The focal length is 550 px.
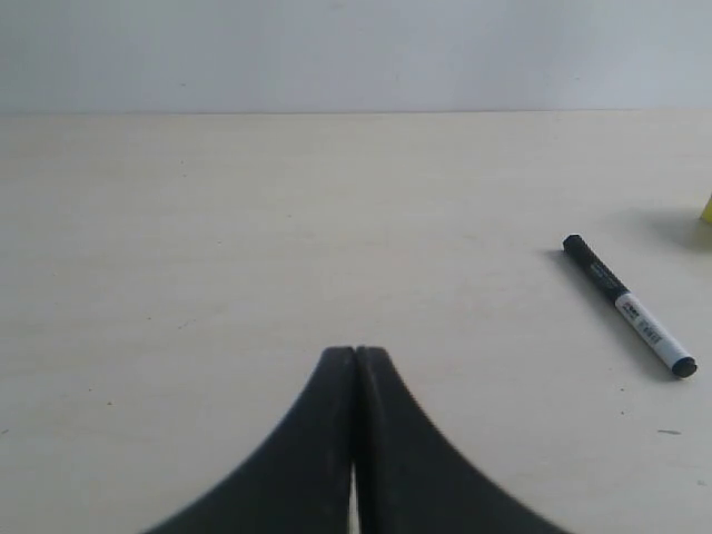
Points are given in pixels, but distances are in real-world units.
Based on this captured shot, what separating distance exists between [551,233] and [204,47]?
0.40 metres

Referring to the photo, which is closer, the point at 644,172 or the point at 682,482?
the point at 682,482

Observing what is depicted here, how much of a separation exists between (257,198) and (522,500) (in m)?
0.33

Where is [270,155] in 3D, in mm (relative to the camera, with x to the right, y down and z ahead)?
(-87, -91, 571)

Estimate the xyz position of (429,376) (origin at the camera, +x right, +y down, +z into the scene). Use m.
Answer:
(0.048, 0.084, 0.344)

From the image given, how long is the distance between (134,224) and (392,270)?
0.22 metres

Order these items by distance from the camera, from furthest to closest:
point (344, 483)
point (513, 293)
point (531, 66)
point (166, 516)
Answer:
1. point (531, 66)
2. point (513, 293)
3. point (166, 516)
4. point (344, 483)

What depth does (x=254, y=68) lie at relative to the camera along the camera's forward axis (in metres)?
0.61

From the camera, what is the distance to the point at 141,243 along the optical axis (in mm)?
433

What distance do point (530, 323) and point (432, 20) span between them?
1.248ft

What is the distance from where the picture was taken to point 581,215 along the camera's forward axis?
516 mm

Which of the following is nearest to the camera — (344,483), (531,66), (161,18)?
(344,483)

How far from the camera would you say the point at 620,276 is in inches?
17.46

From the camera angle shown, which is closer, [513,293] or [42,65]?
[513,293]

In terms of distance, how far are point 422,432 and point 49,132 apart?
604mm

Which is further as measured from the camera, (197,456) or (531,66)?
(531,66)

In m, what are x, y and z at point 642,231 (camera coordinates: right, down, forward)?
(0.261, -0.009, 0.500)

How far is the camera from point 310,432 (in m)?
0.08

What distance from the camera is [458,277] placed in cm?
42.8

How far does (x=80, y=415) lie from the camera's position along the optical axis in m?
0.30

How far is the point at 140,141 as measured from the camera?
57.2 centimetres

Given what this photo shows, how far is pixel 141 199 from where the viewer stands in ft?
1.59

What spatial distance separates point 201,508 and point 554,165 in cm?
59.4
